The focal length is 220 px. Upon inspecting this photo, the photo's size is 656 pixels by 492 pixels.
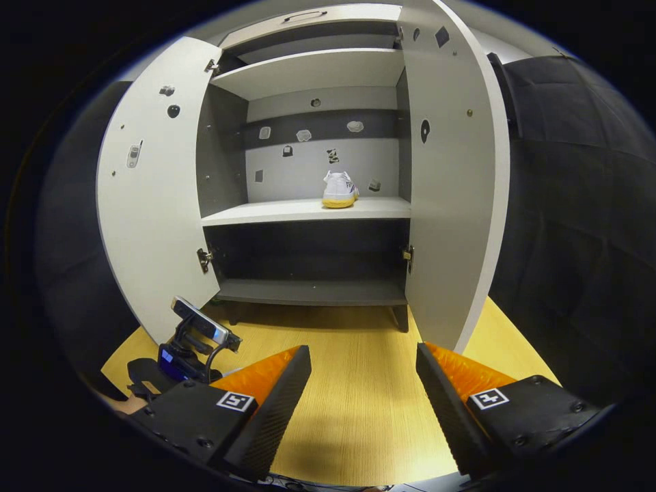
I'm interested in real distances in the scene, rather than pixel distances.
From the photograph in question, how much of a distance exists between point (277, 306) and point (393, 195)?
0.538 meters

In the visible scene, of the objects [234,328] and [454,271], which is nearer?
[454,271]

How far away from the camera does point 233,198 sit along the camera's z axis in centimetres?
62.7

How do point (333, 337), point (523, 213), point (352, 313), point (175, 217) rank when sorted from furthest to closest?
1. point (523, 213)
2. point (352, 313)
3. point (333, 337)
4. point (175, 217)

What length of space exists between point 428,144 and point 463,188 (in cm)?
12.7

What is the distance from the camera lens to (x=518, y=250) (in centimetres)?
72.3

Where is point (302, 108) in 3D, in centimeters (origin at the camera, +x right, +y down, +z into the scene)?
(-10.4, -50.1, 57.8)

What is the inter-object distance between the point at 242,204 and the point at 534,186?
116.3 cm

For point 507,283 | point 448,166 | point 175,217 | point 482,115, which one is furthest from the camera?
point 507,283

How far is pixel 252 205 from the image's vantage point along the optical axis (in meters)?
0.646

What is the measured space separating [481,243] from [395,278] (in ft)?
1.254

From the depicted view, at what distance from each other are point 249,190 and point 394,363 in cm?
72.9

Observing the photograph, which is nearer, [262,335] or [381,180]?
[262,335]

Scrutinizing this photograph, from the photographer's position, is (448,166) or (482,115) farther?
(448,166)

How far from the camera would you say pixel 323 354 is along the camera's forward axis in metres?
0.442

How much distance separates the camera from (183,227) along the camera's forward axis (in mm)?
405

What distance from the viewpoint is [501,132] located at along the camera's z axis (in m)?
0.104

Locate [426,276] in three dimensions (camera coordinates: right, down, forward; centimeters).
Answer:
(14.9, 5.3, 30.6)

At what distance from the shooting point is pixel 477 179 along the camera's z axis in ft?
0.486

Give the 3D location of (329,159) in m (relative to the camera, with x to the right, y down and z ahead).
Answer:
(-0.005, -0.304, 0.634)

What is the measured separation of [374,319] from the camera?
550mm

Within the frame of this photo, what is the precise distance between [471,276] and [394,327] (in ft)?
1.292

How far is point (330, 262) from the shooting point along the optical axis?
656mm
